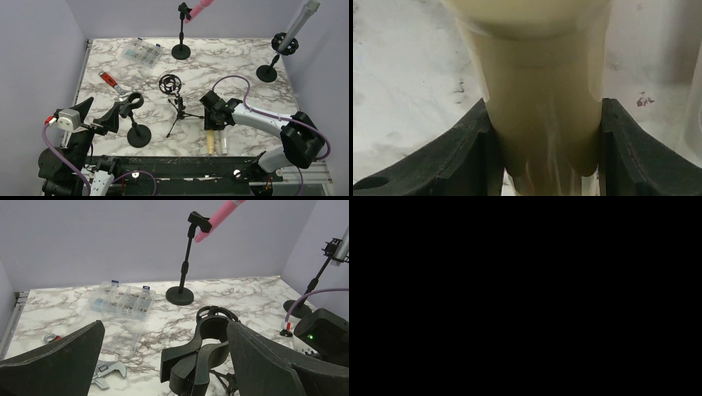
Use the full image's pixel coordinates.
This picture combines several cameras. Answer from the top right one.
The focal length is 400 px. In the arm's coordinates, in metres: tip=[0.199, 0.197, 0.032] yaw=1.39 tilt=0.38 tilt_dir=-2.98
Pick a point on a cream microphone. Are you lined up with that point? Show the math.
Cream microphone: at (536, 12)
Going straight down, the gripper lands at: (552, 108)
Gap right in the picture ≈ 0.007 m (measured parallel to the ground, though from here the point appears left of the landing spot)
Gap up in the picture ≈ 0.061 m
Picture right, in the arm's axes = (cos(yaw), sin(yaw)) = (cos(1.39), sin(1.39)) = (0.180, 0.984)
Picture up, in the arm's axes = (-sin(yaw), cos(yaw)) = (-0.984, 0.180)
Move = gap right · picture right + gap up · picture up = 0.007 · (0.180, 0.984) + 0.061 · (-0.984, 0.180) = (-0.059, 0.018) m
Target = tip + move = (0.199, 0.197) + (-0.059, 0.018) = (0.140, 0.215) m
Distance to move = √((-0.059)² + 0.018²) = 0.062 m
Lined up (within 0.02 m)? 0.062 ≥ 0.02, so no
